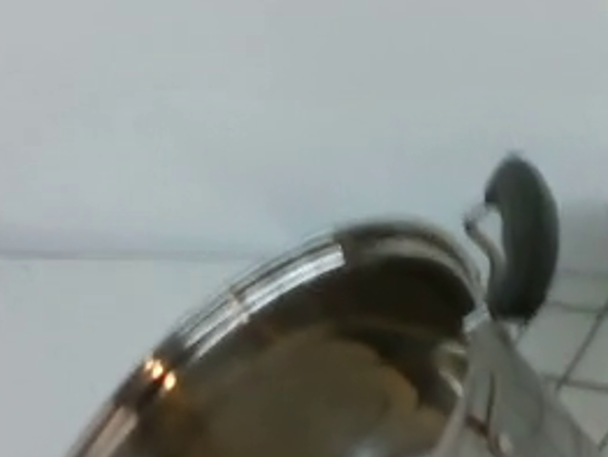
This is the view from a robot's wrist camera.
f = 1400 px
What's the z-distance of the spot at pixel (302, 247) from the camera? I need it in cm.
60.8 cm
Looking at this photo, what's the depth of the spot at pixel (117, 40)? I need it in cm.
78.2 cm
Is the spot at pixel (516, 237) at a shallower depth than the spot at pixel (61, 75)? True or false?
true
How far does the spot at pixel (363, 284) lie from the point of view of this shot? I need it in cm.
60.5 cm
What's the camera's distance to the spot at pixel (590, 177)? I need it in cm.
60.9 cm
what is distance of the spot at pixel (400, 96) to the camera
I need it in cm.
65.2 cm
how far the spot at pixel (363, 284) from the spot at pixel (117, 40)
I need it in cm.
25.0 cm
